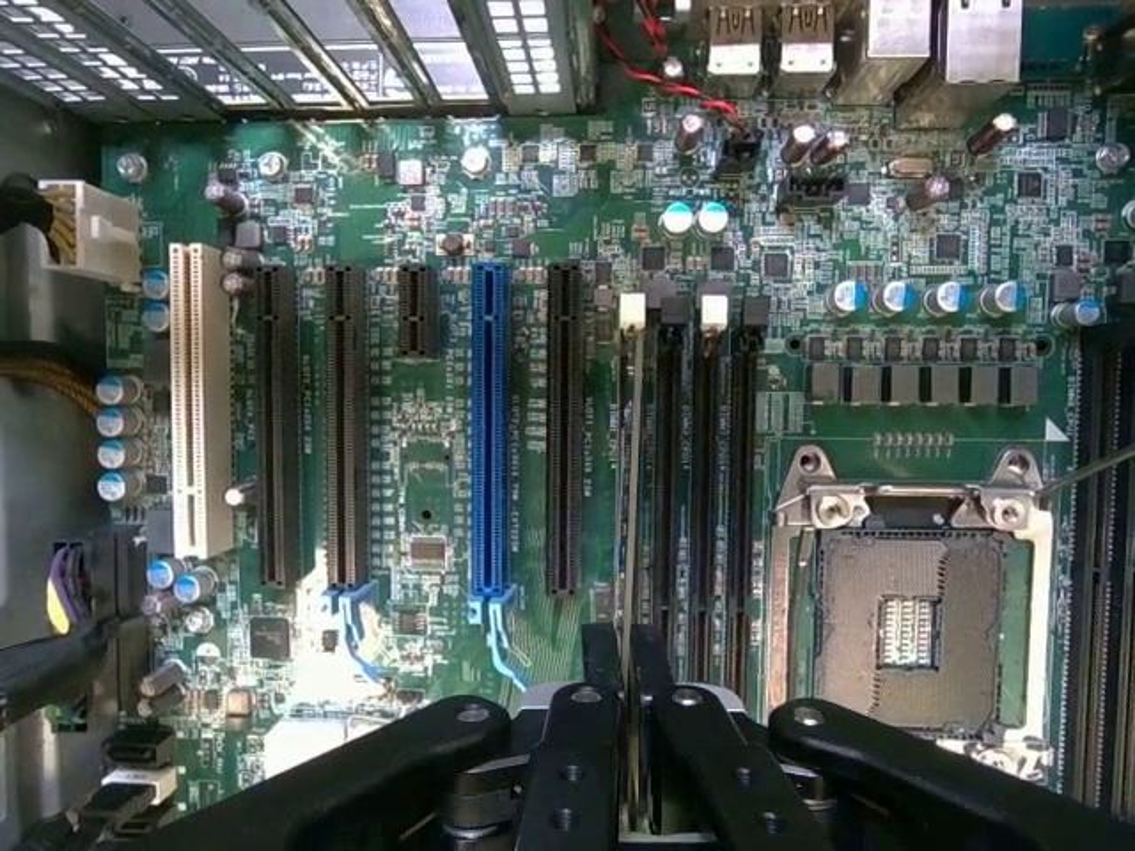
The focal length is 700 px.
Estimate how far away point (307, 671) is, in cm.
20.5
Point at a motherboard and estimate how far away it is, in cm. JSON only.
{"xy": [426, 479], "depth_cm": 20.0}
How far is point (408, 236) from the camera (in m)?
0.20
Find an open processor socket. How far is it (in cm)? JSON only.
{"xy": [908, 621], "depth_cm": 19.2}
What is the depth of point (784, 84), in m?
0.18
